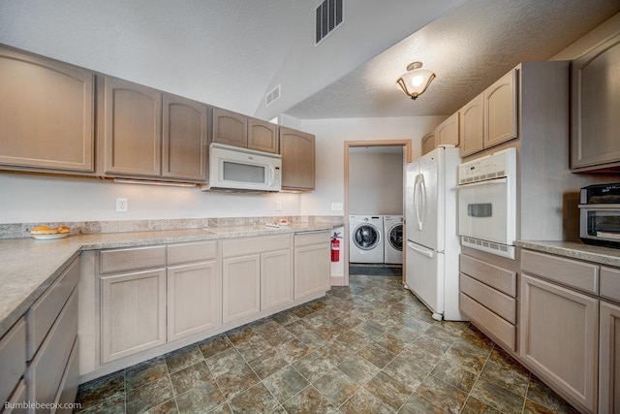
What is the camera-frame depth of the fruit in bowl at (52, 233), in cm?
152.3
